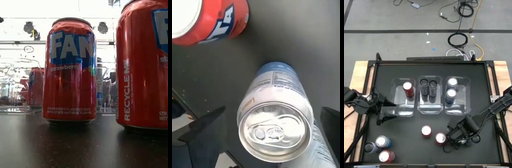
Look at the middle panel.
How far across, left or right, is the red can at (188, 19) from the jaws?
5.6 cm left
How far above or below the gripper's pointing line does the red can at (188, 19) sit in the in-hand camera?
6.2 cm up
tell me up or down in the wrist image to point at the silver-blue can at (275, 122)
Down
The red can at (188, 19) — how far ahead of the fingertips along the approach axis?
0.7 cm
